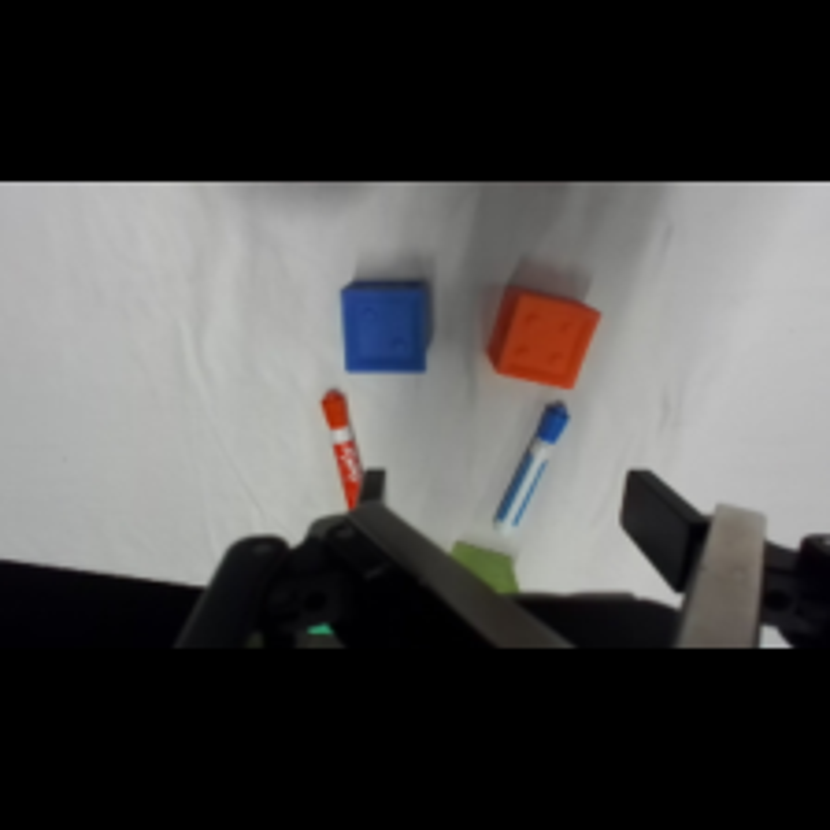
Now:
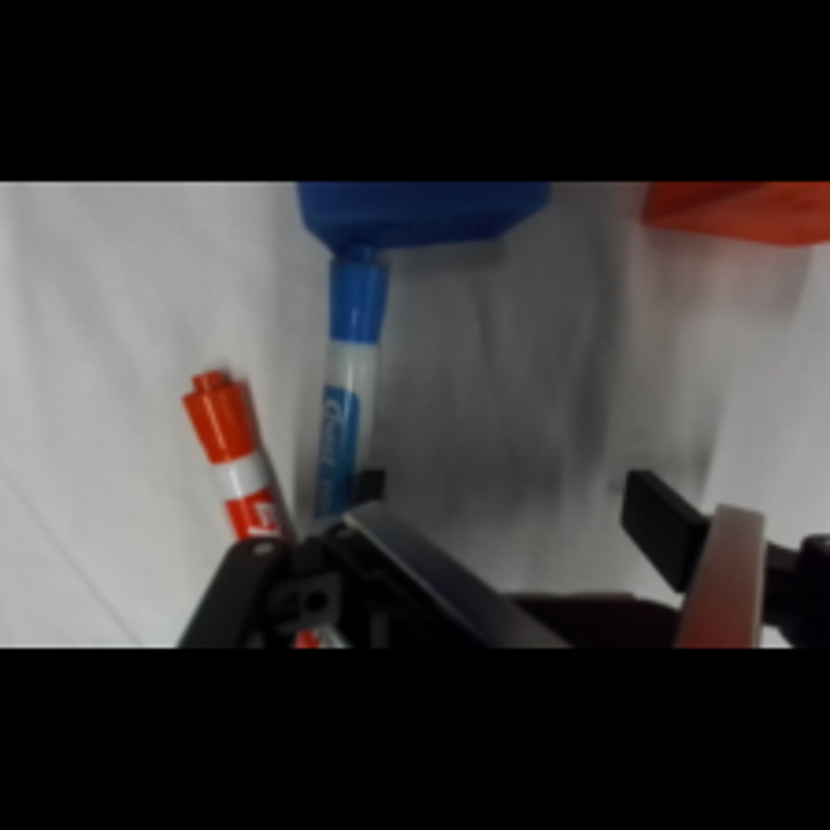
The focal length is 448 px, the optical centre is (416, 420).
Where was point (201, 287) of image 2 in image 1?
[334, 363]
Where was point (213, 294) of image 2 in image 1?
[338, 366]
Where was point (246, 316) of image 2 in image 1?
[349, 375]
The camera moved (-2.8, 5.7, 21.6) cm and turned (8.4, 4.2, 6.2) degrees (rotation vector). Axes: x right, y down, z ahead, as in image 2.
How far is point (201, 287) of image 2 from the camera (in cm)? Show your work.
In image 1: (334, 363)
Lens distortion: small
Corrected for the turn = (334, 363) rotated by (-8.4, -4.2, -6.2) degrees = (298, 440)
Parallax in y = 440 - 287 = 153 px
Pixels from centre = 440 - 420 = 20 px
Depth = (focal length * move down - pixels from centre * move ahead) / parallax = (448 * 5.7 - 20 * 21.6) / 153 = (2553.6 - 432) / 153 = 2121.6 / 153 = 13.9 cm
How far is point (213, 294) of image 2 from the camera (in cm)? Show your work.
In image 1: (338, 366)
Lens distortion: small
Corrected for the turn = (338, 366) rotated by (-8.4, -4.2, -6.2) degrees = (302, 442)
Parallax in y = 442 - 294 = 148 px
Pixels from centre = 442 - 420 = 22 px
Depth = (focal length * move down - pixels from centre * move ahead) / parallax = (448 * 5.7 - 22 * 21.6) / 148 = (2553.6 - 475.2) / 148 = 2078.4 / 148 = 14.0 cm
